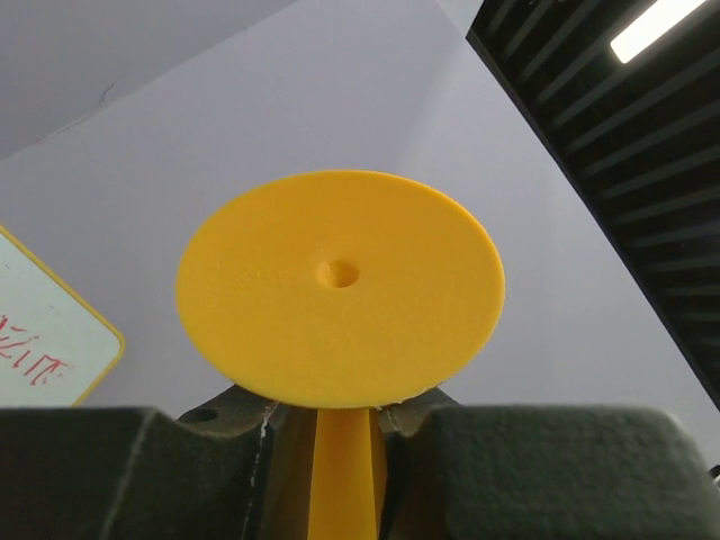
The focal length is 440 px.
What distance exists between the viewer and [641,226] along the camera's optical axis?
215.9 centimetres

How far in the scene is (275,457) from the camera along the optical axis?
0.073 m

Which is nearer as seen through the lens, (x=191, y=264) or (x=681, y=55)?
(x=191, y=264)

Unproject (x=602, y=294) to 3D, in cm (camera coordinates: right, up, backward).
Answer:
(37.0, -2.9, -67.9)

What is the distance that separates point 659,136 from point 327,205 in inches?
87.43

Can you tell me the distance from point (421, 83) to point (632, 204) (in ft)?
6.274

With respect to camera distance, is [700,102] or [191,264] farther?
[700,102]

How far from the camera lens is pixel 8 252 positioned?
1.613 ft

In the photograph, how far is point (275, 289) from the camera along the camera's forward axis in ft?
0.320

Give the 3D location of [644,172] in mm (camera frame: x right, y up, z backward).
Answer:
(1290, 473, -2009)

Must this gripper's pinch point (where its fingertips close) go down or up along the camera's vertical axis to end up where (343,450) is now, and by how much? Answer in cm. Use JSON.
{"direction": "down", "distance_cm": 2.4}

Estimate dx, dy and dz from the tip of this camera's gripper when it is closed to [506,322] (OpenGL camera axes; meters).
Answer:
(0.224, -0.052, -0.521)

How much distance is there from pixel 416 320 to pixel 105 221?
2.330 ft

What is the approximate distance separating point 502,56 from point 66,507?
103.45 inches

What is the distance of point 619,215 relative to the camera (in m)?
2.252

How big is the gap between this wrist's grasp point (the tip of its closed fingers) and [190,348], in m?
0.579

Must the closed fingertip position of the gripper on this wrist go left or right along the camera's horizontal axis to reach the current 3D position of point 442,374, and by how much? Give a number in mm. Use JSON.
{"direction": "right", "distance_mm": 22}

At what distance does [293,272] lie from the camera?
10.0cm

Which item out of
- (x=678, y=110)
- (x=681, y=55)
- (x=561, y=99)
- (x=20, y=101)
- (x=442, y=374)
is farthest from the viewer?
(x=561, y=99)

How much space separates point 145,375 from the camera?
653mm

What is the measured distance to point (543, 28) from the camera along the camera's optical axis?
2000 millimetres

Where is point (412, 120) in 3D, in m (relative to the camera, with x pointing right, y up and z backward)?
(0.076, 0.243, -0.691)

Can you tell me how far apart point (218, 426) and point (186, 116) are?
0.718 metres

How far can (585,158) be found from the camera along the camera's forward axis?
2.237m

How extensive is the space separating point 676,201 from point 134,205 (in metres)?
2.154

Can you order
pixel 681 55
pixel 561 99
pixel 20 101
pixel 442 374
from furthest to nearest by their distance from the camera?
pixel 561 99 → pixel 681 55 → pixel 20 101 → pixel 442 374

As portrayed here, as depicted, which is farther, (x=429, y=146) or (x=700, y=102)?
(x=700, y=102)
